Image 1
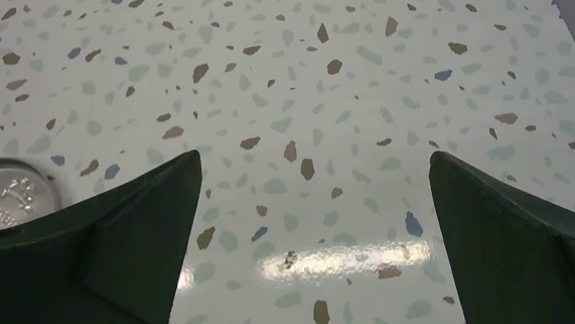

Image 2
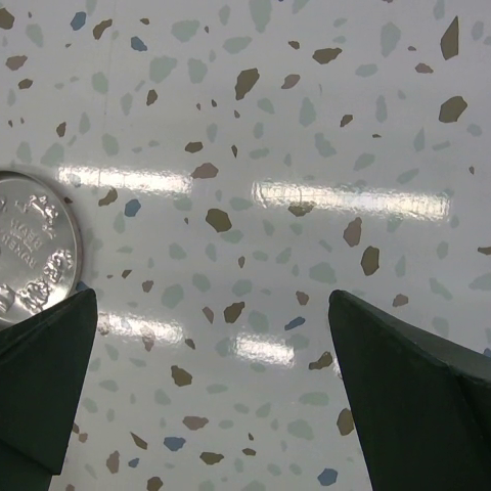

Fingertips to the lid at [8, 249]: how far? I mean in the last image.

0.267 m

